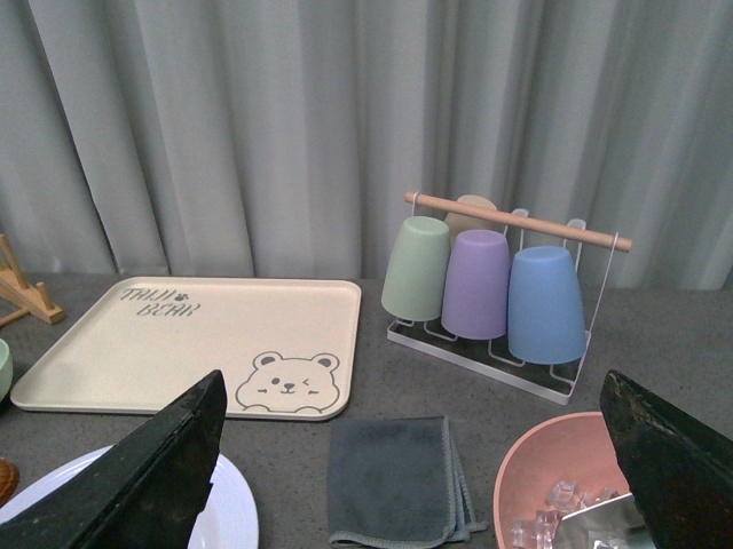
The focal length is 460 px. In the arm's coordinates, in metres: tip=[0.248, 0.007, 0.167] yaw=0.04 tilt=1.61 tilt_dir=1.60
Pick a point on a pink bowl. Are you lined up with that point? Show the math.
Pink bowl: at (548, 483)
Spot straight below the gripper: below the image
Gap right in the image ~ 0.130 m
Gap up in the image ~ 0.165 m
Image right, in the arm's axes = (cos(yaw), sin(yaw)) = (cos(0.04), sin(0.04)) = (0.999, 0.040)
Image up, in the arm's axes = (-sin(yaw), cos(yaw)) = (-0.040, 0.999)
Move = gap right * image right + gap up * image up = 0.130 * (0.999, 0.040) + 0.165 * (-0.040, 0.999) = (0.123, 0.170) m
Goal = tip + move = (0.248, 0.007) + (0.123, 0.170) = (0.371, 0.177) m
Length of the move = sqrt(0.123**2 + 0.170**2) = 0.210 m
Lined up (within 0.02 m)? 0.210 >= 0.02, so no
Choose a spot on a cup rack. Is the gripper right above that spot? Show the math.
Cup rack: at (538, 222)
Spot straight below the gripper: below the image
Gap right in the image ~ 0.176 m
Gap up in the image ~ 0.386 m
Image right, in the arm's axes = (cos(yaw), sin(yaw)) = (cos(0.04), sin(0.04)) = (0.999, 0.040)
Image up, in the arm's axes = (-sin(yaw), cos(yaw)) = (-0.040, 0.999)
Move = gap right * image right + gap up * image up = 0.176 * (0.999, 0.040) + 0.386 * (-0.040, 0.999) = (0.160, 0.393) m
Goal = tip + move = (0.248, 0.007) + (0.160, 0.393) = (0.408, 0.400) m
Length of the move = sqrt(0.160**2 + 0.393**2) = 0.424 m
Lined up (within 0.02 m)? 0.424 >= 0.02, so no
